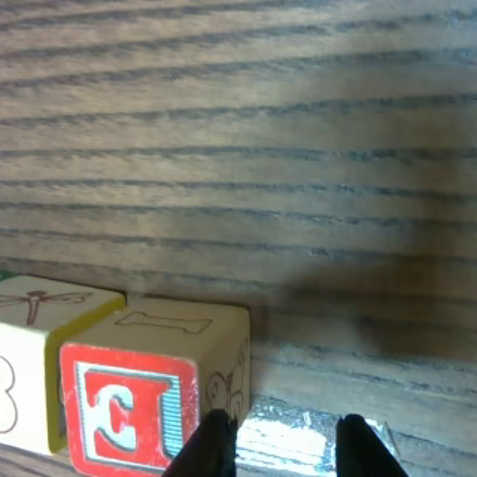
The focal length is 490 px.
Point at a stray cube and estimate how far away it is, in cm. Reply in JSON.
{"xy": [157, 364], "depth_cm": 9.0}
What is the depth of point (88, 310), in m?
0.109
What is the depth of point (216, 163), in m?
0.110
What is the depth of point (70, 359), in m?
0.094
